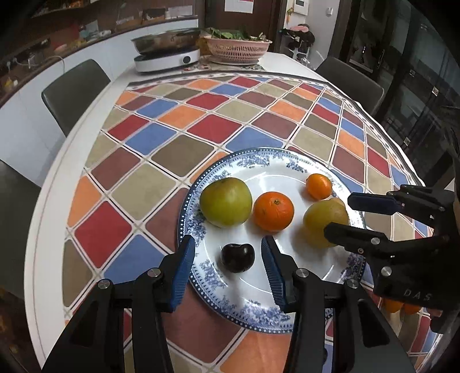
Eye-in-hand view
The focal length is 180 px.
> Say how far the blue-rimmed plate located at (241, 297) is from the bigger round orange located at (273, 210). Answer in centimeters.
Looks like 8.4 cm.
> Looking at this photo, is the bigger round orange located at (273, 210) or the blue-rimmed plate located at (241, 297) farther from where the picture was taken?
The bigger round orange lies farther out.
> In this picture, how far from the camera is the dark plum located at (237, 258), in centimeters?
Approximately 14.1 cm.
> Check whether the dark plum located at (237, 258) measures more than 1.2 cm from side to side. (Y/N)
Y
